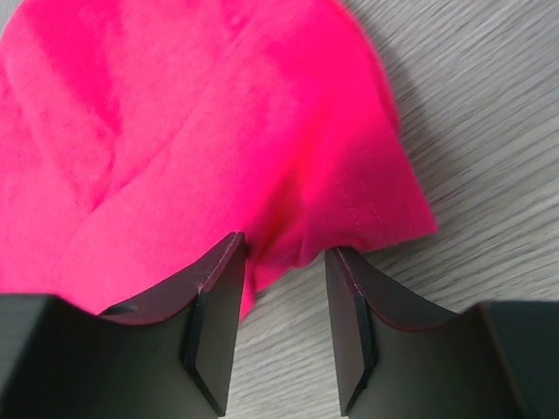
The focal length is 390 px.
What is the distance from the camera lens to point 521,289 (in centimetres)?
11.7

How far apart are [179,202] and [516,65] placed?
14.5cm

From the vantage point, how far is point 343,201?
0.455ft

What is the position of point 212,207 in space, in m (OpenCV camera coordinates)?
(-0.030, -0.001, 0.175)

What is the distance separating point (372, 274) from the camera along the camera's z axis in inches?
4.02

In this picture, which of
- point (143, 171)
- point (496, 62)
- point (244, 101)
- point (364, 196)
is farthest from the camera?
point (143, 171)

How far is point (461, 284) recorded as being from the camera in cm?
12.7

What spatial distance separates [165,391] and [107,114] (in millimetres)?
182

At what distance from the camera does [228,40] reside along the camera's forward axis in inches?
6.40

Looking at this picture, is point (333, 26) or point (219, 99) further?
point (219, 99)

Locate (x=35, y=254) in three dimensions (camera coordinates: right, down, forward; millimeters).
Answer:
(-171, 32, 275)

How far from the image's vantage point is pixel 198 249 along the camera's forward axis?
18.3 cm

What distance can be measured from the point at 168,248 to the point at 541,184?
0.158m

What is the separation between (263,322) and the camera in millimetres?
179

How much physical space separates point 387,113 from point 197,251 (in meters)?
0.105

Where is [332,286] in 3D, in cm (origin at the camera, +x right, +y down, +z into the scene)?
(1.7, 2.5, 12.7)

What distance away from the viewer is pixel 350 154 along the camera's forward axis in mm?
135

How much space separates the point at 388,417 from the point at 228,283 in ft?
0.194

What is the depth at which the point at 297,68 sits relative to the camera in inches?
5.66

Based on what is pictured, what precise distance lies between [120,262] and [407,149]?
163mm

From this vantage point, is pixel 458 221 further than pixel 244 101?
No

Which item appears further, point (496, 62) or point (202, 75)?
point (202, 75)

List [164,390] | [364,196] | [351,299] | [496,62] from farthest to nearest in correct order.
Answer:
[364,196], [496,62], [351,299], [164,390]
